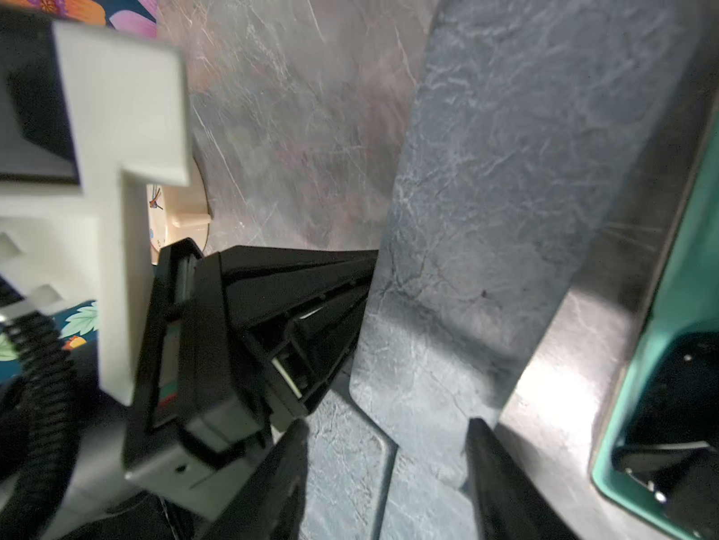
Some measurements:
Query: Please tell me the depth of pixel 231,144 as seen from the camera.
Result: 27.2 centimetres.
Query: Depth estimate for pixel 226,356, please.
Result: Around 9.0 centimetres.
Query: Given pixel 201,57 and pixel 204,423, return the one closer to the camera.
Result: Looks like pixel 204,423.
Query: What's the z-distance of pixel 453,59 from the camera?
Result: Approximately 8.4 centimetres.
Query: Which of pixel 258,144 or pixel 708,158 is the shorter distance from the camera?
Result: Pixel 708,158, it seems.
Query: So how far is pixel 201,57 from pixel 204,423?
Result: 31.2 centimetres
